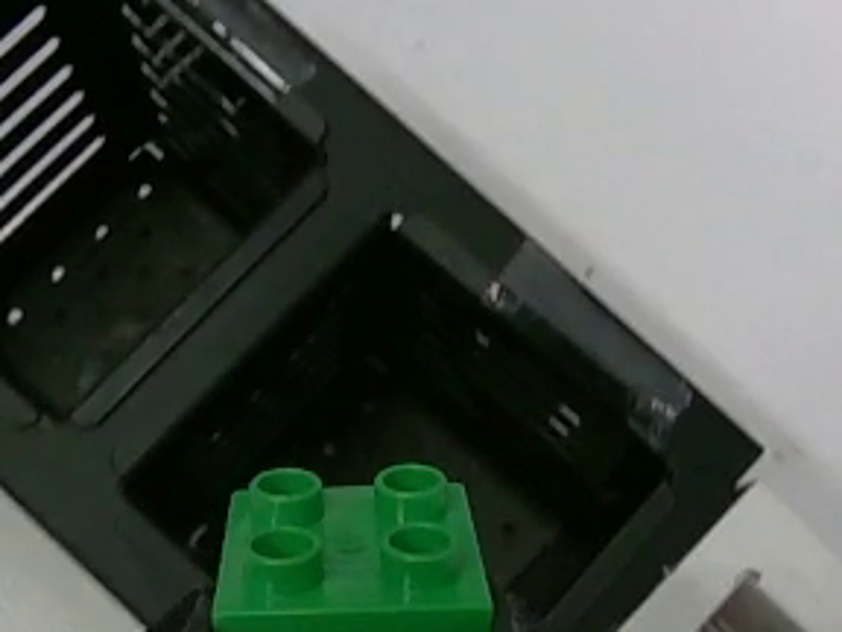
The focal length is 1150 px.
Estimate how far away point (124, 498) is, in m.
0.216
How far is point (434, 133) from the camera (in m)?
0.367
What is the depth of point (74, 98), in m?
0.287
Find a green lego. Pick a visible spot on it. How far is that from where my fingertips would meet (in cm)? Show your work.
Where the fingertips would meet: pixel (356, 619), depth: about 14.9 cm
Green lego: pixel (352, 612), depth: about 12.8 cm
Ahead = object depth - fingertip depth = 12.8 - 14.9 = -2.1 cm
Right of the fingertips: about 0.0 cm
Down from the fingertips: about -0.3 cm
Total distance = sqrt(ahead^2 + right^2 + down^2) = sqrt((-2.1)^2 + 0.0^2 + (-0.3)^2) = 2.1 cm
